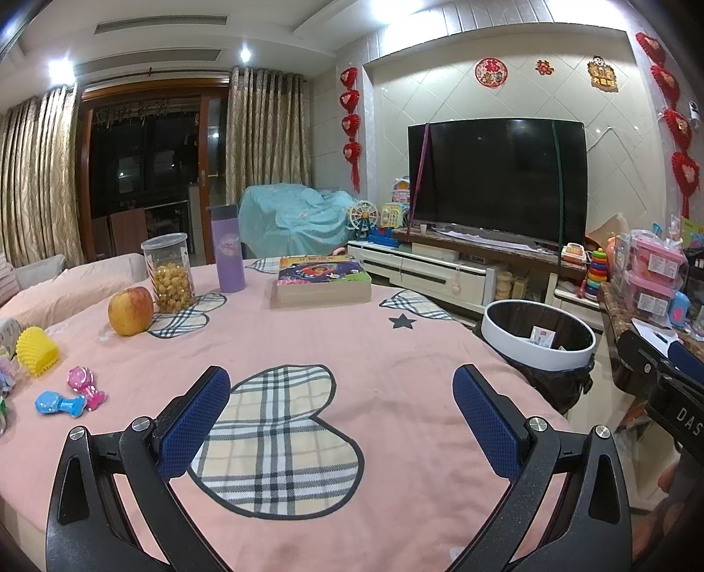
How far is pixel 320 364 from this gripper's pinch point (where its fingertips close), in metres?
0.205

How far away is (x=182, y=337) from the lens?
37.6 cm

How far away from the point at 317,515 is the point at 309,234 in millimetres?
1980

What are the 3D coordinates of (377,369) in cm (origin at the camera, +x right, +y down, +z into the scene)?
(4.7, 9.6, 31.7)

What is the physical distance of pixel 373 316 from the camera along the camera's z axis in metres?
0.454

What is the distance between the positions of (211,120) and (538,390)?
3.202 metres

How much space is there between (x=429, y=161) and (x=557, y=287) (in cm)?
111.9

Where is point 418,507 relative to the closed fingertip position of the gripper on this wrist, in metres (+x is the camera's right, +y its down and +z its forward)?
(0.058, 0.123, 0.014)

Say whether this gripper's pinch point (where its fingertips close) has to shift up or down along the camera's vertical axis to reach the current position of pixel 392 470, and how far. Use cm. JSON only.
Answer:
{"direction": "down", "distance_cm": 11.0}

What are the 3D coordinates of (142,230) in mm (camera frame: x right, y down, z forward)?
(-2705, -812, 2975)

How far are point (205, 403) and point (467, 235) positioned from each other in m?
1.719

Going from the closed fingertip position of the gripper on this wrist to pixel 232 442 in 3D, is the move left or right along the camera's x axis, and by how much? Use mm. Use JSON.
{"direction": "left", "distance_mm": 95}

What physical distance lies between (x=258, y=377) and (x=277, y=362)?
0.121 ft

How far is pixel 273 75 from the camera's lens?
223.7 cm

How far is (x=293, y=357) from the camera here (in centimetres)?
34.2

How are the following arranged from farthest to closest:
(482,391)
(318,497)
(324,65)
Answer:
(324,65)
(318,497)
(482,391)

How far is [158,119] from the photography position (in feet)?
7.620

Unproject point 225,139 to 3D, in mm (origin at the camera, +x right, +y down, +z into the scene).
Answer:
(-1183, -1558, 2338)

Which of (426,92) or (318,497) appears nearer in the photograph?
(318,497)

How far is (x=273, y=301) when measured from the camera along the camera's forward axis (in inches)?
20.64

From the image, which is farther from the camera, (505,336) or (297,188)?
(297,188)

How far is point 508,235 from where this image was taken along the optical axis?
4.345 feet

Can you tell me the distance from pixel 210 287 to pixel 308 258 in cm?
25.0

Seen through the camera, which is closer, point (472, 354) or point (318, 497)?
point (318, 497)

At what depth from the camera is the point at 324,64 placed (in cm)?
216.5

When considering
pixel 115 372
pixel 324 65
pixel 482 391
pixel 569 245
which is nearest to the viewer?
pixel 482 391

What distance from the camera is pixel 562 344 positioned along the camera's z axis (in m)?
0.356
